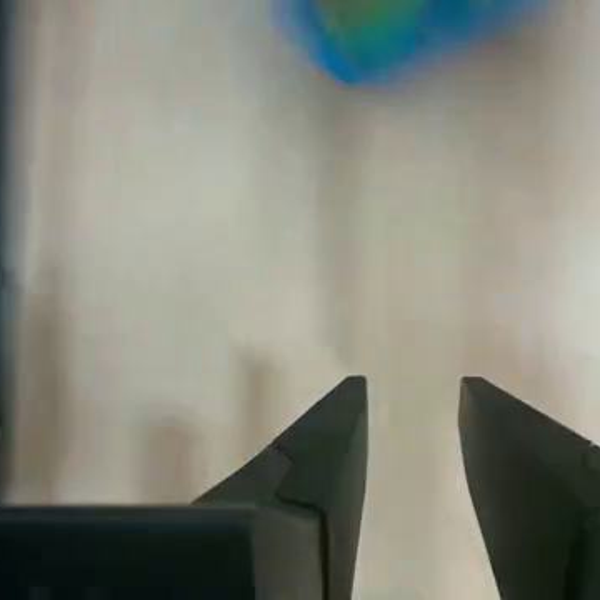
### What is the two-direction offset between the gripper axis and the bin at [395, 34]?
0.2 centimeters to the right, 8.0 centimeters up

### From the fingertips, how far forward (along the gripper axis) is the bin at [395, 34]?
14.0 centimeters

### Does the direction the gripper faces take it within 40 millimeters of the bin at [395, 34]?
no

